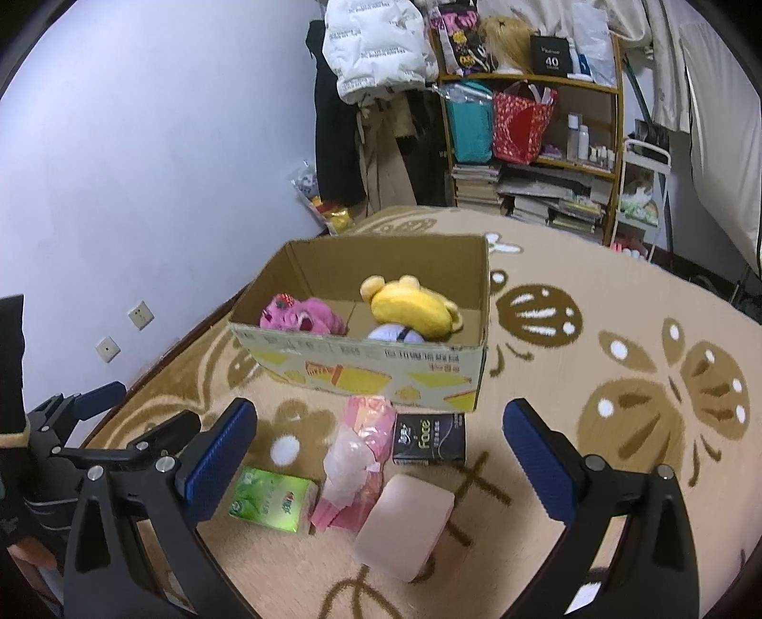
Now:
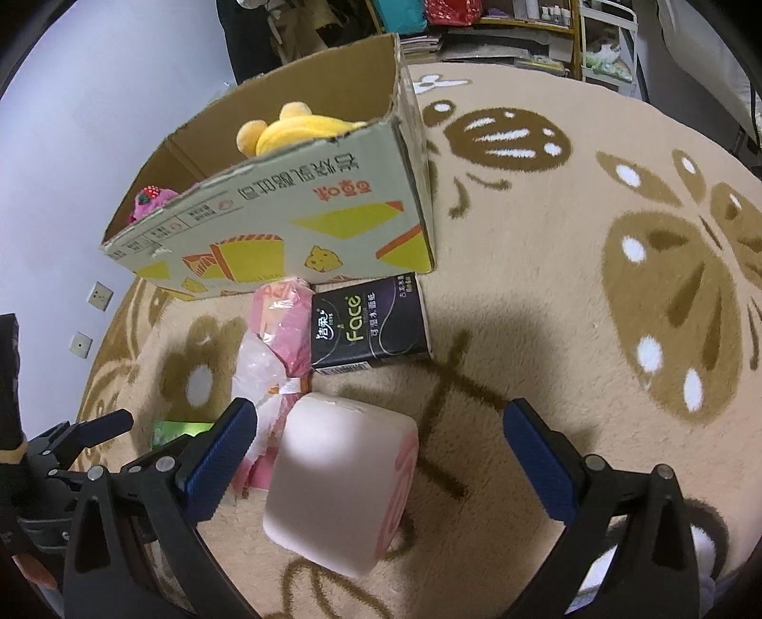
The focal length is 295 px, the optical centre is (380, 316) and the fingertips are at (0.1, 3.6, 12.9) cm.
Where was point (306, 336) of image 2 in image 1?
[390, 438]
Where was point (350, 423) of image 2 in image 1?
[423, 491]
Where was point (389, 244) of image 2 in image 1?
[454, 395]
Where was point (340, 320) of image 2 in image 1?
[415, 434]
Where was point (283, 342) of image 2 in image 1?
[374, 439]
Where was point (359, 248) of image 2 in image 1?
[436, 393]
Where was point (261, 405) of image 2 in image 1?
[353, 475]
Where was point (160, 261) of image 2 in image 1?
[284, 355]
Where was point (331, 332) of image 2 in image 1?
[408, 439]
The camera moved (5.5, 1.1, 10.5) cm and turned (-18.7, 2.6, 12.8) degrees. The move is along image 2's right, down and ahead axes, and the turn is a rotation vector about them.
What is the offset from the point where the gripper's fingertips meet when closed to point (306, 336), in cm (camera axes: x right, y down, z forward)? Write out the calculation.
Match in image 1: (390, 438)
Lens distortion: small
With the camera's turn undone = (390, 438) rotated by (18.7, -2.6, -12.8) degrees = (391, 333)
Shift in x = 391 - 306 = 85 px
Pixels from centre = 391 - 380 = 11 px
Depth = (focal length * move right - pixels from centre * move ahead) / shift = (295 * 5.5 - 11 * 10.5) / 85 = (1622.5 - 115.5) / 85 = 1507 / 85 = 17.7 cm
Right of the camera = (x - centre x) * depth / focal length = (306 - 380) * 17.7 / 295 = -4.4 cm
Down from the camera = (y - centre y) * depth / focal length = (336 - 316) * 17.7 / 295 = 1.2 cm
Offset = (right, down, depth) - fingertips = (-4.4, 1.2, 17.7) - (0.1, 3.6, 12.9) = (-4.5, -2.4, 4.8) cm
Is that point where the fingertips would close? no
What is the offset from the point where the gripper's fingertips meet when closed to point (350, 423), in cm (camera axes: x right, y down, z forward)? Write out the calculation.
Match in image 1: (423, 491)
Lens distortion: too large to triangulate
Estimated depth ~ 10.9 cm
Right of the camera ~ -1.2 cm
Down from the camera ~ 4.2 cm
Offset = (right, down, depth) - fingertips = (-1.2, 4.2, 10.9) - (0.1, 3.6, 12.9) = (-1.3, 0.6, -2.0) cm
Is that point where the fingertips would close? yes
